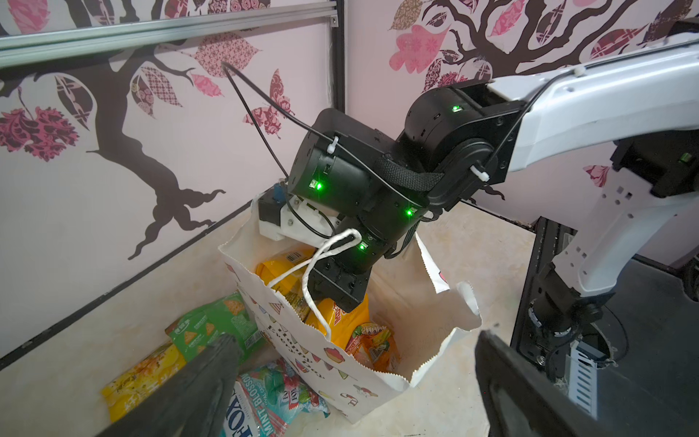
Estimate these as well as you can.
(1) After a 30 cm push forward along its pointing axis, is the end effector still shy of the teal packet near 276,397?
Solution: no
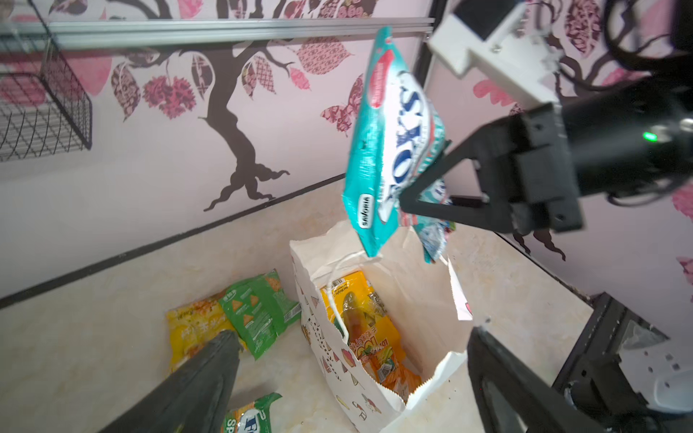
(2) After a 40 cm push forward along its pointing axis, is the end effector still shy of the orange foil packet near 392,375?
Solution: no
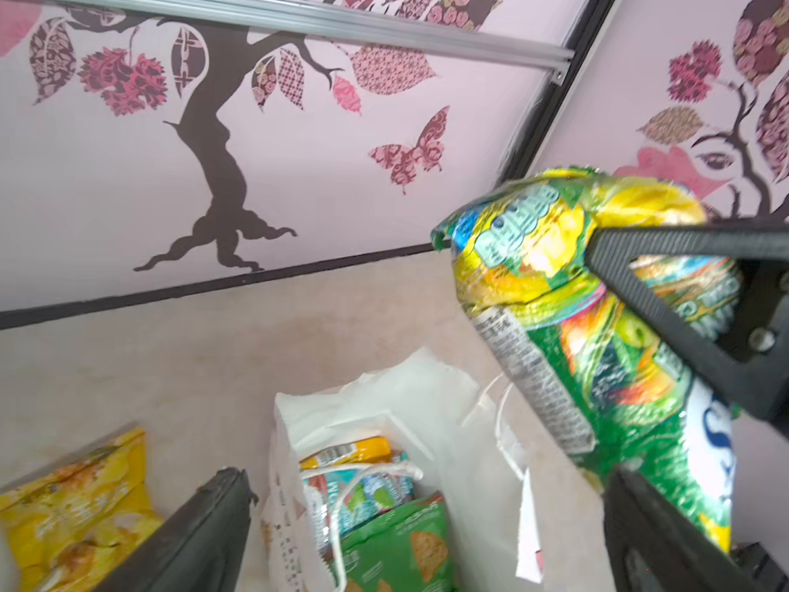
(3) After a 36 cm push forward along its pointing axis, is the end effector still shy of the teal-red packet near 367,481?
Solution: no
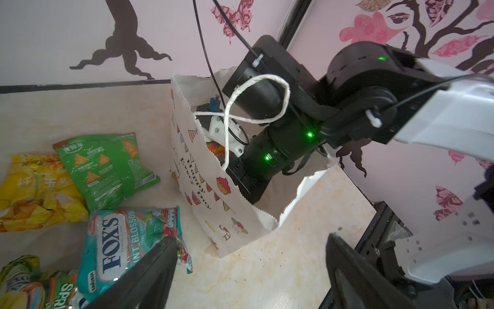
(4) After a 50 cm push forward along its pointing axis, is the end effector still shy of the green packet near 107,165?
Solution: no
